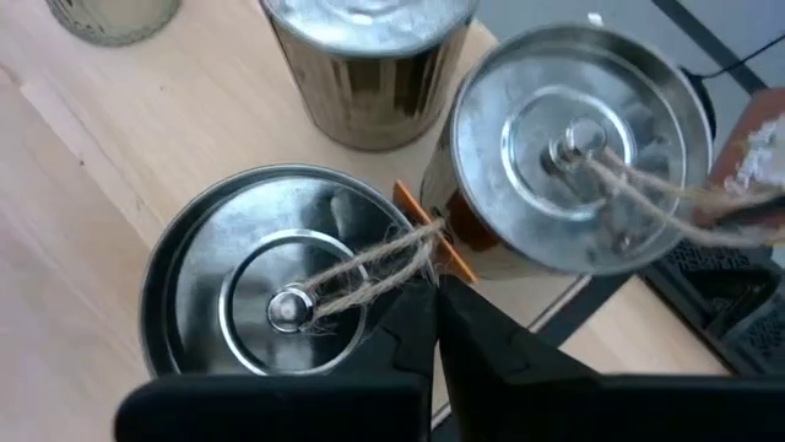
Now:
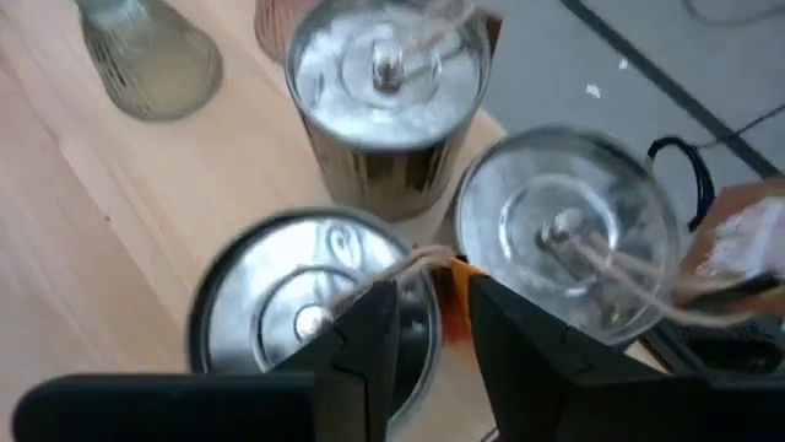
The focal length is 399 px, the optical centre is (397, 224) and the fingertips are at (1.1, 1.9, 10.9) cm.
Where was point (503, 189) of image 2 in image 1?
[505, 103]
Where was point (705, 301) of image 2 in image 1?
[734, 218]
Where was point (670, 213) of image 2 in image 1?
[695, 122]
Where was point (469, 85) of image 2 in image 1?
out of view
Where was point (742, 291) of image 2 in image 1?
[777, 205]
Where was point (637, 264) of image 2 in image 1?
[654, 182]
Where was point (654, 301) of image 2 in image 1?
[673, 221]
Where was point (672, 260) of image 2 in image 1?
[694, 177]
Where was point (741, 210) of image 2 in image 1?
[775, 117]
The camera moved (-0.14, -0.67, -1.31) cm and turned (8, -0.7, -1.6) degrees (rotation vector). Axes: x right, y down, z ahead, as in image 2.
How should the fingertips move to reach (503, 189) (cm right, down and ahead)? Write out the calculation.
In image 1: (505, 103)
Lens distortion: small
With the camera's turn undone = (505, 103) rotated by (-8, 0.7, 1.6) degrees = (509, 164)
Parallax in y = 164 − 189 = -25 px
Pixels from centre = 164 − 224 = -60 px
Depth = (focal length × move down − pixels from centre × move ahead) / parallax = (399 × (-0.67) − (-60) × (-1.31)) / (-25) = (-267.33 − 78.6) / (-25) = -345.93 / (-25) = 13.8 cm
Right of the camera = (x − centre x) × depth / focal length = (503 − 397) × 13.8 / 399 = 3.7 cm
Down from the camera = (y − centre y) × depth / focal length = (189 − 224) × 13.8 / 399 = -1.2 cm
From the fingertips = (right, down, depth) − fingertips = (3.7, -1.2, 13.8) − (1.1, 1.9, 10.9) = (2.6, -3.1, 2.9) cm
Would the fingertips close on that exact spot? no
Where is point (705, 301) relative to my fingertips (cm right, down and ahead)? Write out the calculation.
In image 1: (734, 218)
Lens distortion: small
With the camera's turn undone = (734, 218) rotated by (-8, 0.7, 1.6) degrees = (745, 284)
Parallax in x = 745 − 705 = 40 px
Pixels from centre = 745 − 397 = 348 px
Depth = (focal length × move right − pixels from centre × move ahead) / parallax = (399 × (-0.14) − 348 × (-1.31)) / 40 = (-55.86 − (-455.88)) / 40 = 400.02 / 40 = 10.0 cm
Right of the camera ≈ 7.9 cm
Down from the camera ≈ 1.9 cm
From the fingertips = (right, down, depth) − fingertips = (7.9, 1.9, 10.0) − (1.1, 1.9, 10.9) = (6.8, 0.0, -0.9) cm
Would the fingertips close on that exact spot? no
